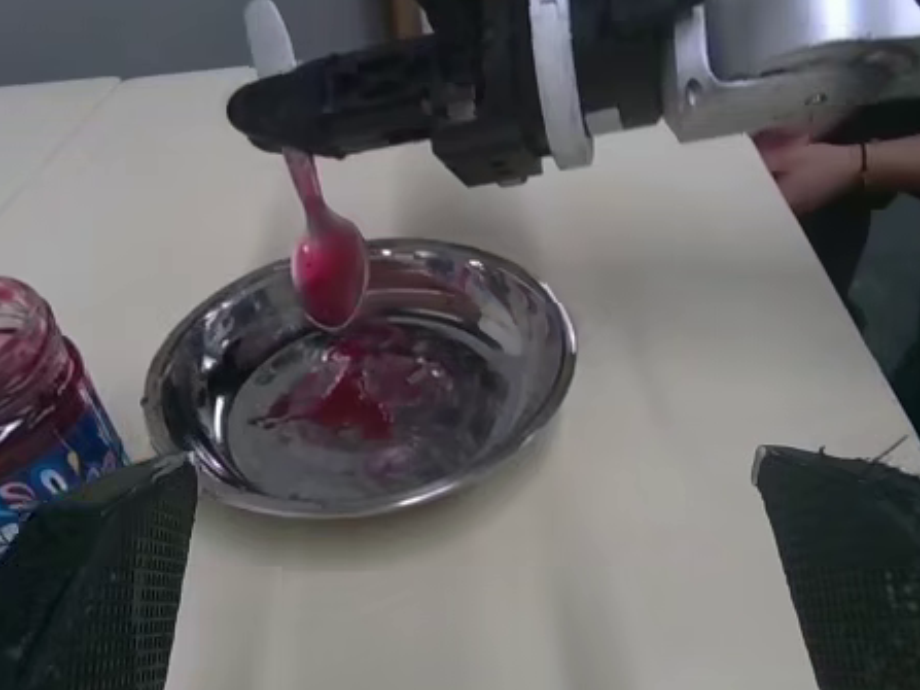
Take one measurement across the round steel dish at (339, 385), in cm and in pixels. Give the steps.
Actual size: about 13.5 cm
Opposite edges: (149, 430), (572, 331)
Size in the image = sqrt((572 - 149)^2 + (430 - 331)^2) = 434 px
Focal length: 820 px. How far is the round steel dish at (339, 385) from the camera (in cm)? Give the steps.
Distance = focal length * actual size / size in the image = 820 * 13.5 / 434 = 25.5 cm
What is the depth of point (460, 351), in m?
0.29
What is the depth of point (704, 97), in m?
0.22
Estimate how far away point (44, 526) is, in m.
0.07
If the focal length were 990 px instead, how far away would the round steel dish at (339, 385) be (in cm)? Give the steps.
Distance = focal length * actual size / size in the image = 990 * 13.5 / 434 = 30.8 cm
